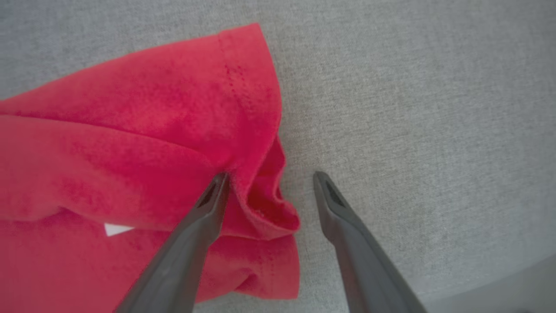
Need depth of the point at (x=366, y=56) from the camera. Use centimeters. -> 10.9
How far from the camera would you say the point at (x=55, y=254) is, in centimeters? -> 10.4
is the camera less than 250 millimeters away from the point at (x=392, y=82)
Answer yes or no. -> Yes.
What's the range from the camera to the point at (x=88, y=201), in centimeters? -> 9.8
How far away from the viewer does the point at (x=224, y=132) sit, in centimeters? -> 10.0
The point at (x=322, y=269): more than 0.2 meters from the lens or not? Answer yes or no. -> No.
